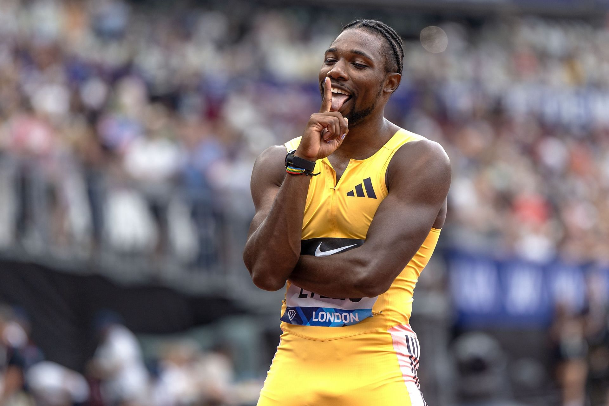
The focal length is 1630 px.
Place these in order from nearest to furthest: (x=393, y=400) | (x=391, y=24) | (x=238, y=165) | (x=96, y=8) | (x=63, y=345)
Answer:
(x=393, y=400)
(x=63, y=345)
(x=238, y=165)
(x=96, y=8)
(x=391, y=24)

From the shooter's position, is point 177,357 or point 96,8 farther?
point 96,8

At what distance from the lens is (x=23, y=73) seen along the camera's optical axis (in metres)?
22.5

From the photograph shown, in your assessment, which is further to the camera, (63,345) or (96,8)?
(96,8)

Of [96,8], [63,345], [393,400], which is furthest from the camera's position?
[96,8]

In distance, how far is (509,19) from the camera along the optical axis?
4531 centimetres

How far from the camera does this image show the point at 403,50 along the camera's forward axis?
7.54 meters

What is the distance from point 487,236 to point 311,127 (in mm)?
18265

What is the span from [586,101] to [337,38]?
35509 millimetres

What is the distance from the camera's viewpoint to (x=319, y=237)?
23.0 feet

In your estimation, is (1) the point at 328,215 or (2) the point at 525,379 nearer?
(1) the point at 328,215

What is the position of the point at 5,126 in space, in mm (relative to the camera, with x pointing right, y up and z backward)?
(-3596, 918, -19562)

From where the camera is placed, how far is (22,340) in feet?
57.7

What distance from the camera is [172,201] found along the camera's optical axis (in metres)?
20.4

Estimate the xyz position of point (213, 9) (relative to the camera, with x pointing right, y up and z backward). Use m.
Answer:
(-2.09, 4.47, -37.47)

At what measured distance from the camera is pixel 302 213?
6.64 metres

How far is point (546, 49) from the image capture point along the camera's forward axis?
44.0 m

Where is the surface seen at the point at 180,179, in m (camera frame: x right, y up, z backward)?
(-1.64, 0.31, -21.44)

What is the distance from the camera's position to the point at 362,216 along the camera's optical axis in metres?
6.93

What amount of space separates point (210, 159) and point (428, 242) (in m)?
16.3

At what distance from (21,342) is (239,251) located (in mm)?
4327

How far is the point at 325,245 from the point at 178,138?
55.7 feet

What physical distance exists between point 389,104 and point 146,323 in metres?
13.5
